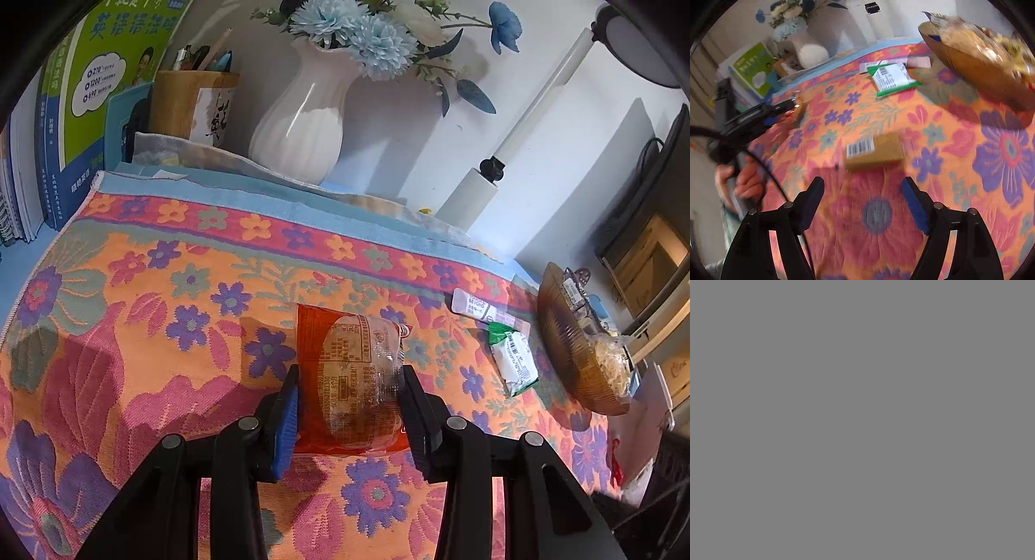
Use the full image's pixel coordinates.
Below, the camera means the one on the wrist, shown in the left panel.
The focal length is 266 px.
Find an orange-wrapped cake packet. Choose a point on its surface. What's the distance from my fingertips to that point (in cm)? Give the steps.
Where the fingertips would meet: pixel (346, 373), depth ≈ 13.1 cm
Orange-wrapped cake packet: pixel (351, 380), depth ≈ 10.6 cm
Ahead = object depth - fingertip depth = 10.6 - 13.1 = -2.5 cm
Right of the fingertips ≈ 0.2 cm
Down from the fingertips ≈ -0.4 cm
Total distance = sqrt(ahead^2 + right^2 + down^2) = sqrt((-2.5)^2 + 0.2^2 + (-0.4)^2) = 2.5 cm
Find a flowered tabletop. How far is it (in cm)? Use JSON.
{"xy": [181, 301], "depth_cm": 13.6}
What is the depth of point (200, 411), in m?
0.107
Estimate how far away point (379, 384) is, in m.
0.107
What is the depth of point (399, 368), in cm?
11.5
